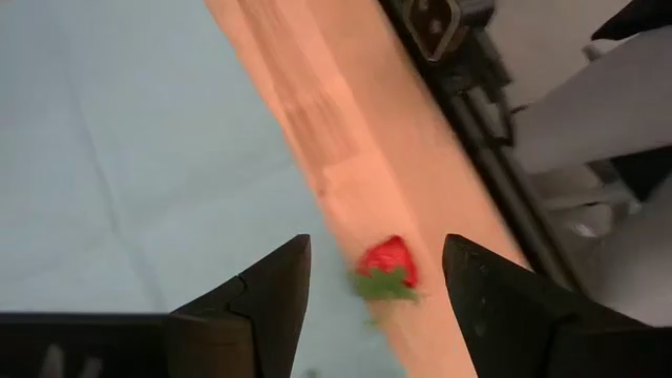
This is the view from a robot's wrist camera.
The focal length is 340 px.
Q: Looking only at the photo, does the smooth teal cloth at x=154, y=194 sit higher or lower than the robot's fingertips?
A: Higher.
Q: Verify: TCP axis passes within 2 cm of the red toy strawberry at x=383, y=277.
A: No.
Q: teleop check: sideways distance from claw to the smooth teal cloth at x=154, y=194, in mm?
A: Left 121 mm.
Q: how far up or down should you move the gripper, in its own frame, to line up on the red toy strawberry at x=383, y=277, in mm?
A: Down 41 mm.
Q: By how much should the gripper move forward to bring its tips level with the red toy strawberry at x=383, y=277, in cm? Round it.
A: 5 cm.
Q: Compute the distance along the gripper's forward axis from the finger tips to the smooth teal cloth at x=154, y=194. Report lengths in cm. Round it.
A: 9 cm.
